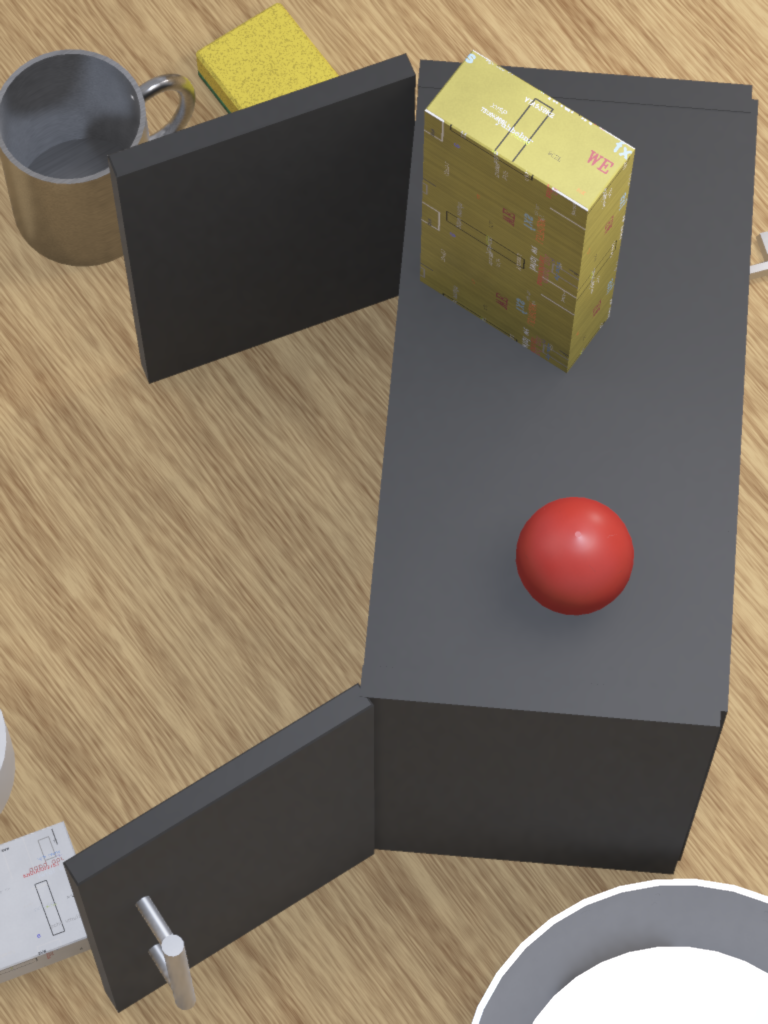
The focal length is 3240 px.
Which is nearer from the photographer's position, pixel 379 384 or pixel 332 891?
pixel 332 891

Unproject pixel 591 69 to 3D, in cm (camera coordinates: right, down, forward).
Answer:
(12.7, -27.1, 198.8)

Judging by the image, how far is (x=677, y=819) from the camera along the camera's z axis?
1.700m

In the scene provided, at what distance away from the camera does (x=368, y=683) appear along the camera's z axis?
1.561 metres

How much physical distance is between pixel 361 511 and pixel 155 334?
15.8 cm

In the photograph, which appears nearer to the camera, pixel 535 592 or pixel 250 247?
pixel 535 592

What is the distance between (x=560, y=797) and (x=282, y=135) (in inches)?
14.73

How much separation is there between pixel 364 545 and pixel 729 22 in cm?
41.3

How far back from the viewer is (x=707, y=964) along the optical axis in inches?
69.84

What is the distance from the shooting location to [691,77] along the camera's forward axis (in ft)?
6.514

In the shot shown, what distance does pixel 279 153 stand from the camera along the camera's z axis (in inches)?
67.28

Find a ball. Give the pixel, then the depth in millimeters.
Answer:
(574, 556), 1528 millimeters

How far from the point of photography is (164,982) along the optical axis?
176.6cm

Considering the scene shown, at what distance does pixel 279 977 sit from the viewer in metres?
1.775

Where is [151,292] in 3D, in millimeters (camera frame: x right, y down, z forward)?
(-129, -122, 1798)

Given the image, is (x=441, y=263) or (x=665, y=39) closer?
(x=441, y=263)

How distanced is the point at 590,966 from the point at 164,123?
1.904 ft

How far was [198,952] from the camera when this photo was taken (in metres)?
1.755
